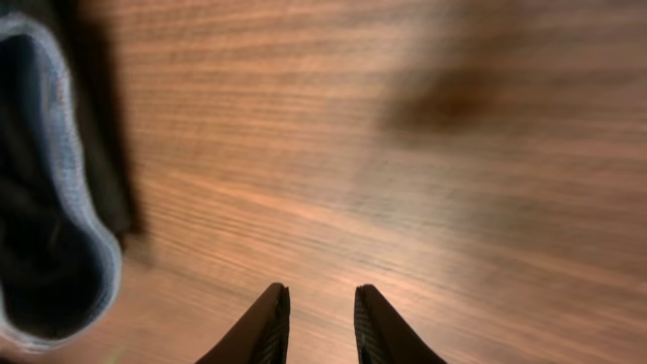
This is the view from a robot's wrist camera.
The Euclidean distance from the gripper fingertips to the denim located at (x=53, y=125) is 0.164 meters.
